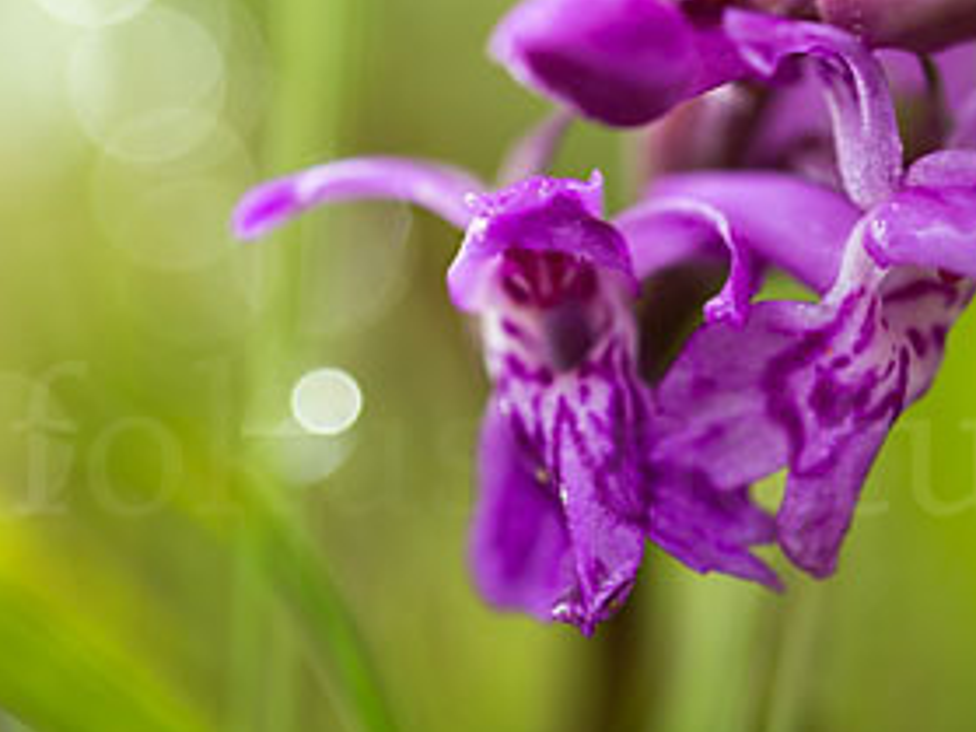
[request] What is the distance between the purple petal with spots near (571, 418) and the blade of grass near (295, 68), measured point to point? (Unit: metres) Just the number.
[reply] 0.039
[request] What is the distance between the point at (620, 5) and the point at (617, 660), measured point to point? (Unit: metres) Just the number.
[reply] 0.041
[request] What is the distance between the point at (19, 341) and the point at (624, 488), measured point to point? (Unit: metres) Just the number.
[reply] 0.084
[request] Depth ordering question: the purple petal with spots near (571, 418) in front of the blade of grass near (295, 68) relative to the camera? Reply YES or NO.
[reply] YES
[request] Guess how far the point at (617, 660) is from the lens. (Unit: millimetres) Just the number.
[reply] 139
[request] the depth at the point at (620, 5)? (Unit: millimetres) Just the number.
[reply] 109
